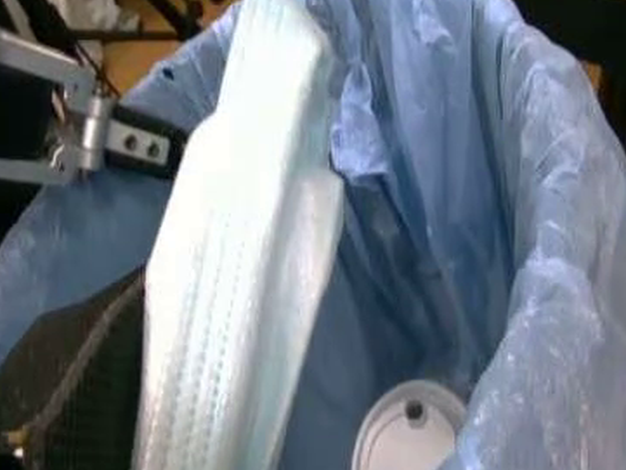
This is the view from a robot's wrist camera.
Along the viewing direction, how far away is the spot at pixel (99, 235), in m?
Roughly 0.25 meters from the viewpoint.
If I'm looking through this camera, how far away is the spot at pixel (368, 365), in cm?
It's 34 centimeters away.
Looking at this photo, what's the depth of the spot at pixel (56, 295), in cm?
It's 24 centimeters away.
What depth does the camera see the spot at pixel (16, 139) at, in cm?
The spot at pixel (16, 139) sits about 21 centimeters away.
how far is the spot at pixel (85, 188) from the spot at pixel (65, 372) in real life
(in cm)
Just about 17 centimeters.
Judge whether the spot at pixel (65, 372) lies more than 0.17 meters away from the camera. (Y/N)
N
